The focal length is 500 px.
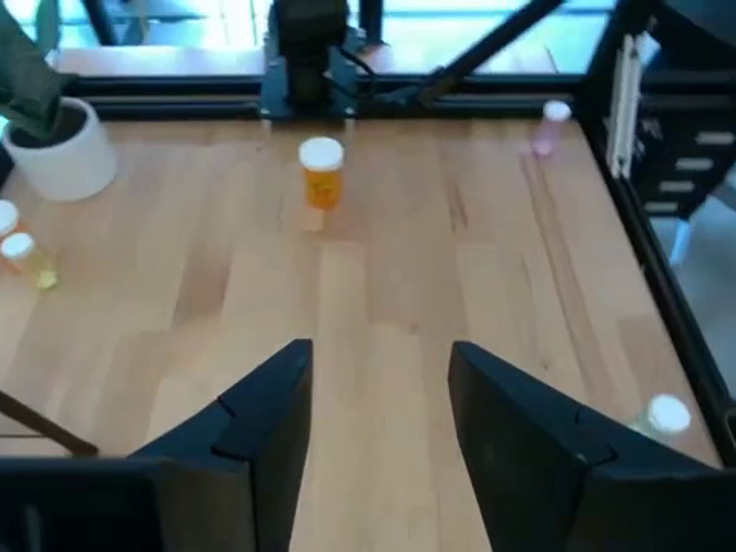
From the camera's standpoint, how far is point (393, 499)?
38.4 cm

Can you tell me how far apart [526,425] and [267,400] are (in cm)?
3.8

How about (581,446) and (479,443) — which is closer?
(581,446)

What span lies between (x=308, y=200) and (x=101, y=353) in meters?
0.26

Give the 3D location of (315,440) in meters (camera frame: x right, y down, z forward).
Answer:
(-0.044, 0.136, 0.407)

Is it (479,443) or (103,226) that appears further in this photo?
(103,226)

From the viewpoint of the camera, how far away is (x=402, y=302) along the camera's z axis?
1.606ft

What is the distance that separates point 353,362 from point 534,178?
32.3 centimetres

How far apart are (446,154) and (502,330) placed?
0.815 ft

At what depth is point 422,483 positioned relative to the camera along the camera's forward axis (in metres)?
0.39

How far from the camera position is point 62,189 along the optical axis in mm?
536

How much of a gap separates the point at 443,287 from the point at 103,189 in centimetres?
40.7

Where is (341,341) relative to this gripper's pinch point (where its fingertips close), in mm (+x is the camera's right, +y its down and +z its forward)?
(-29, 41, 352)

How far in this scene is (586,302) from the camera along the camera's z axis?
19.67 inches

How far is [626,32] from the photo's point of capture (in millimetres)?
581

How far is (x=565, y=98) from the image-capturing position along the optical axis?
676mm

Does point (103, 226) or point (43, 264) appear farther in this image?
point (103, 226)

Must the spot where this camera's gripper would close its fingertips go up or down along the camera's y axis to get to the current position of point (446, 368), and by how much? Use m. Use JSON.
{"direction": "down", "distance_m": 0.064}

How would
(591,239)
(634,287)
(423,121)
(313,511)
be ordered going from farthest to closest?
1. (423,121)
2. (591,239)
3. (634,287)
4. (313,511)

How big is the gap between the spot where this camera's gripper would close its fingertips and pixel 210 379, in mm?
362

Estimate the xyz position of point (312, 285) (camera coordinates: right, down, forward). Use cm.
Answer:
(-5.7, 1.0, 49.6)

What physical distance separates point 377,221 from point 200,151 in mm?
247

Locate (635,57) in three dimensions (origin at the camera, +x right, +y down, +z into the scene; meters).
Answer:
(0.309, -0.253, 0.591)

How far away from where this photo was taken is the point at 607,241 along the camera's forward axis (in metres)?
0.55

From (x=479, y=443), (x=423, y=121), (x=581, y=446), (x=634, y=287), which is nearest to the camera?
(x=581, y=446)

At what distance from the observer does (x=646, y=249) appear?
0.54 metres

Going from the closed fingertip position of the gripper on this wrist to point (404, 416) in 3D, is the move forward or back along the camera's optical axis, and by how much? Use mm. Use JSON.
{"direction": "forward", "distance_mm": 313}
